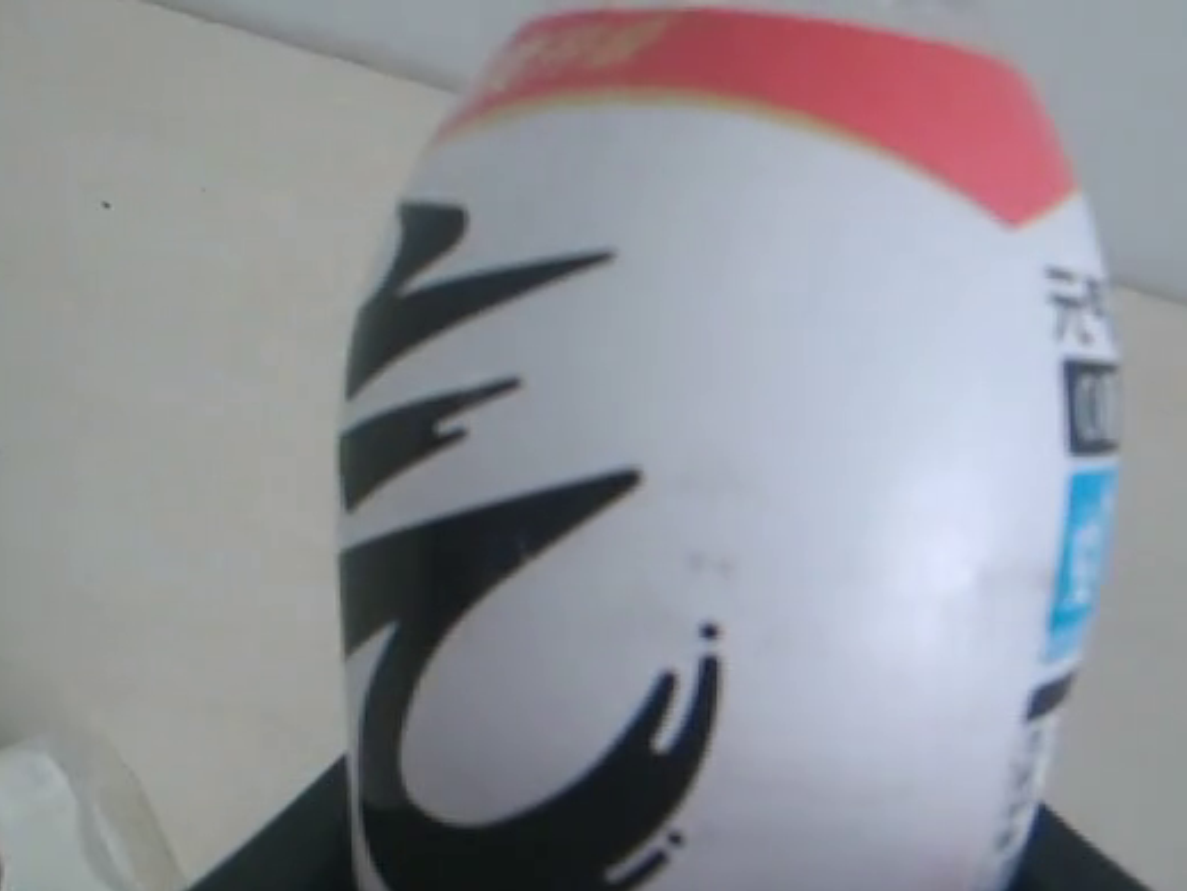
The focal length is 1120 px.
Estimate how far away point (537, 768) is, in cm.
6.7
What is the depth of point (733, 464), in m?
0.063
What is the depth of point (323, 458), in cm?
32.6
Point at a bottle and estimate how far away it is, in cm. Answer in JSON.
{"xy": [731, 421], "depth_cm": 6.3}
